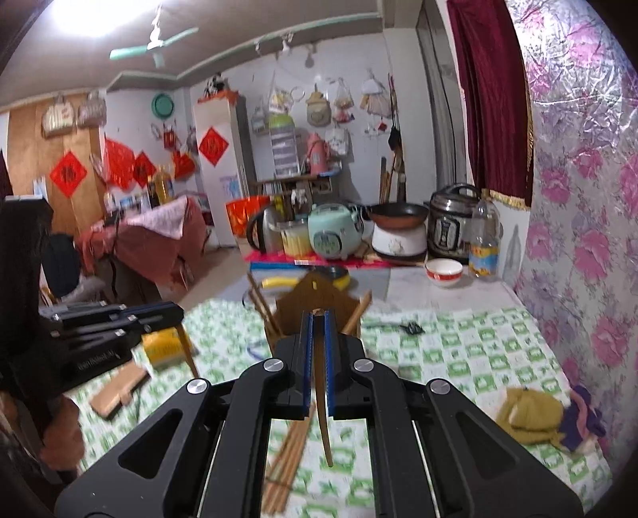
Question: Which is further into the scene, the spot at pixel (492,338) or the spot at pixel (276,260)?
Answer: The spot at pixel (276,260) is deeper.

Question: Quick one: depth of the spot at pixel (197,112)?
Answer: Maybe 2.128 metres.

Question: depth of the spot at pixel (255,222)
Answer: Depth: 1.150 metres.

